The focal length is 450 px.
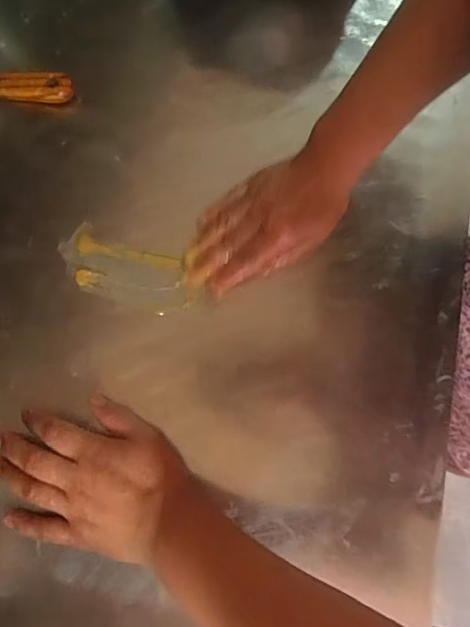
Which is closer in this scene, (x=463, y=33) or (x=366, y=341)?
(x=463, y=33)

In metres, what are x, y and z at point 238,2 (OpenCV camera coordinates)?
(0.003, -0.371, 0.497)

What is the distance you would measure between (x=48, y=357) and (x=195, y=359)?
0.434 feet

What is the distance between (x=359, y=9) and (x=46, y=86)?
1.192ft

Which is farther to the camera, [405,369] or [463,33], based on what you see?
[405,369]

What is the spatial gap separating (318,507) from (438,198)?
0.312m

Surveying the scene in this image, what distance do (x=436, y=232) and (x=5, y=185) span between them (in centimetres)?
43.8

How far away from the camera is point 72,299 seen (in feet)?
1.348

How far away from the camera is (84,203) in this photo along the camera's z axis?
437mm

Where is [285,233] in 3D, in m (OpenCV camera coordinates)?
(0.044, -0.074, 0.399)

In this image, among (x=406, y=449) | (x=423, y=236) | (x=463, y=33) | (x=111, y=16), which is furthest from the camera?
(x=111, y=16)

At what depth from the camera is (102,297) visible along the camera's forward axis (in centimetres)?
41.3

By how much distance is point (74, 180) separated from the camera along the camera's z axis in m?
0.441

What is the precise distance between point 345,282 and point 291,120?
0.186 meters

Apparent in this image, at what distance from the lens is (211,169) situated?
0.442m

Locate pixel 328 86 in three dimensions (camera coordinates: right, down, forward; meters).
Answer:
(0.099, -0.247, 0.467)

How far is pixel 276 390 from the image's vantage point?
1.327 ft

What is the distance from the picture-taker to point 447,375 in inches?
16.24

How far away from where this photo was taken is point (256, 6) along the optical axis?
494mm

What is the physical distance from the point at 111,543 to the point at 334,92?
18.43 inches

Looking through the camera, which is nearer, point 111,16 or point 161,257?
point 161,257

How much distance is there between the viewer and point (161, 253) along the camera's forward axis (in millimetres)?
426

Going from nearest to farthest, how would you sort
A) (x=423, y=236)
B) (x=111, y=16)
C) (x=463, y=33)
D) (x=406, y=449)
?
1. (x=463, y=33)
2. (x=406, y=449)
3. (x=423, y=236)
4. (x=111, y=16)
